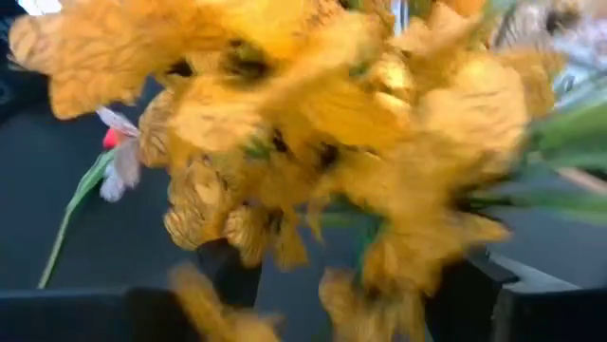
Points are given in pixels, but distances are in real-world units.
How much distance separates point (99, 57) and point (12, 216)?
0.535m

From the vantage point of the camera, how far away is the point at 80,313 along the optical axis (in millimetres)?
35

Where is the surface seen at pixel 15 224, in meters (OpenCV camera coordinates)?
(-0.424, 0.077, 0.438)

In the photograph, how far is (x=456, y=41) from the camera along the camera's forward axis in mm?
75

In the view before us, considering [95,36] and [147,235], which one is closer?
[95,36]

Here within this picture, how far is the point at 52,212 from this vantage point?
439 millimetres

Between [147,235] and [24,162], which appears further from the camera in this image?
[24,162]

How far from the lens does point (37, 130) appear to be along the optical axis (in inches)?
21.25

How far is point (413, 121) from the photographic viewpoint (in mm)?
72

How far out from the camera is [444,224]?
0.076 meters

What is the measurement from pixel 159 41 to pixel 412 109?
0.219 feet

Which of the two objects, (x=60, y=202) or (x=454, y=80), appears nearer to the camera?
(x=454, y=80)

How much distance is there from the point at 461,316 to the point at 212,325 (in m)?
0.055

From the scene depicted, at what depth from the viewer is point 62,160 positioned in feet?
1.613

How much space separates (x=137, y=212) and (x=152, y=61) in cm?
39.2

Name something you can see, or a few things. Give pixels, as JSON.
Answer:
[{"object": "yellow blossoms", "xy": [313, 142]}]

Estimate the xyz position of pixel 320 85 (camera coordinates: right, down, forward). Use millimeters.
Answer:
(2, -20, 73)

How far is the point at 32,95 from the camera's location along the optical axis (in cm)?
56.8
